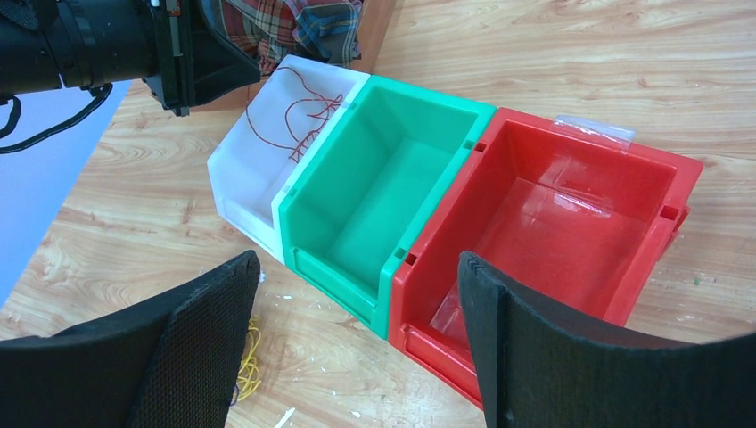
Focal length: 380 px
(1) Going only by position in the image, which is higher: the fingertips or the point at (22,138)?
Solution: The point at (22,138).
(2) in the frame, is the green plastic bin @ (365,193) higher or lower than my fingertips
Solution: Higher.
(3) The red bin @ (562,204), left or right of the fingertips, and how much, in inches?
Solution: Right: 6.0 in.
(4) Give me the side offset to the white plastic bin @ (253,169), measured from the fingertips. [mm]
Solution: Left: 125 mm.
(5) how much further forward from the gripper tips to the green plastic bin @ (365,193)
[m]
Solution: ~0.175 m.
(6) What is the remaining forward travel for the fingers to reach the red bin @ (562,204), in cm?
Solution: ~11.5 cm.
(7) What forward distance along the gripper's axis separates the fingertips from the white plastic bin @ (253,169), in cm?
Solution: ~22.0 cm.
